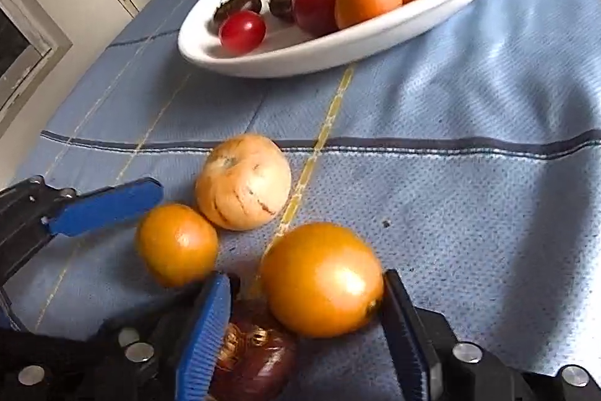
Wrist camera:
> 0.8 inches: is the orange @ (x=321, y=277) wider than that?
Yes
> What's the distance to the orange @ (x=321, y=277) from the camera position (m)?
About 0.110 meters.
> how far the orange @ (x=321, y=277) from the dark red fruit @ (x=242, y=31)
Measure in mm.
It comes to 188 millimeters.
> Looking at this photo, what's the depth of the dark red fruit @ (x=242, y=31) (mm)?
That's 239 millimeters.
